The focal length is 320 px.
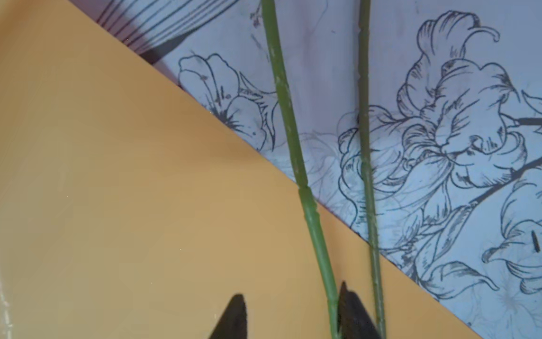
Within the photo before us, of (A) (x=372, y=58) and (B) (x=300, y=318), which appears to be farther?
(B) (x=300, y=318)

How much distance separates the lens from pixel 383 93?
0.444 feet

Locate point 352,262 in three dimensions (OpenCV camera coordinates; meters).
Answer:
(0.038, 0.040, 0.153)

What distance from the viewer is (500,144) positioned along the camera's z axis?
5.66 inches

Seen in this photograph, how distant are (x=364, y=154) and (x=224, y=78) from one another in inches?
2.68

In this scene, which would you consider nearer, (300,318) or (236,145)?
(236,145)

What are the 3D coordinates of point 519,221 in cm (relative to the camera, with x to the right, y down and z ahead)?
(12.3, 2.4, 15.3)

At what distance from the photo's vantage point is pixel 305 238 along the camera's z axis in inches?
5.87

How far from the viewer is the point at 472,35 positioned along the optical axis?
0.430 feet

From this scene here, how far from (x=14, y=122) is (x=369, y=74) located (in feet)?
0.47

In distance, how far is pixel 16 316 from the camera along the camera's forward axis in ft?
0.49

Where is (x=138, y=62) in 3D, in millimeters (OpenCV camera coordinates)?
(-52, -40, 126)

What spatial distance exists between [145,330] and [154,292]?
0.02 meters

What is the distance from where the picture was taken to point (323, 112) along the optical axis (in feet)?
0.45

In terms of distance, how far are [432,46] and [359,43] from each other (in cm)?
3.3

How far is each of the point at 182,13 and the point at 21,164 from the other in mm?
85

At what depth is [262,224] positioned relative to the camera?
0.15 m

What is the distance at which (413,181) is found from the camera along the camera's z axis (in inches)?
5.74

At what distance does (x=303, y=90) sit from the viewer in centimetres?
13.4

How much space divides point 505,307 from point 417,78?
0.12 meters
